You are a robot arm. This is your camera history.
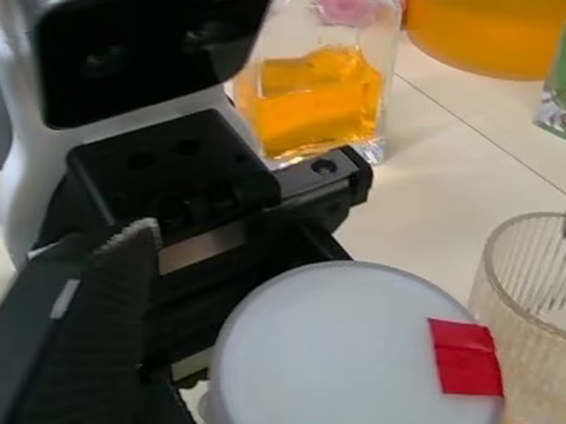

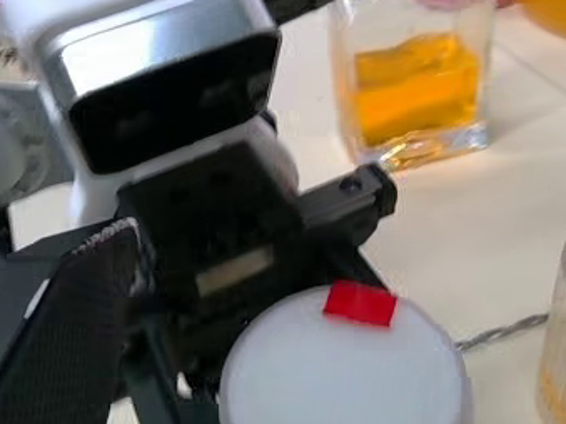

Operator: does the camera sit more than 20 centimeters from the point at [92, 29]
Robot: No
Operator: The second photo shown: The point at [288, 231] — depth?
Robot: Depth: 14.9 centimeters.
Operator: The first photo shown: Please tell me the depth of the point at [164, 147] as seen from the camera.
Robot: Its depth is about 13.9 centimeters.
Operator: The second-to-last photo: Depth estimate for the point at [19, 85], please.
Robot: Somewhere near 11.8 centimeters.
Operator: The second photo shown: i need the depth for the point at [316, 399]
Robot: 10.6 centimeters or so.
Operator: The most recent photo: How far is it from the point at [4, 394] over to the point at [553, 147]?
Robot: About 42.3 centimeters.
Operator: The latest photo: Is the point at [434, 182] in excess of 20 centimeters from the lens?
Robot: Yes
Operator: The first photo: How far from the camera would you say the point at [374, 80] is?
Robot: Around 39.6 centimeters.
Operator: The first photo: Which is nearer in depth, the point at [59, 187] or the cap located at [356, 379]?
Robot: Going with the cap located at [356, 379].
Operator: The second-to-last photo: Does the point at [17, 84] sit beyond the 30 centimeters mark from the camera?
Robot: No
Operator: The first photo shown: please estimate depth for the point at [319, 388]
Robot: It's roughly 9.4 centimeters from the lens.
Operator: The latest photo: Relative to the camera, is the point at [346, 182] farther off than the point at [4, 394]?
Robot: Yes
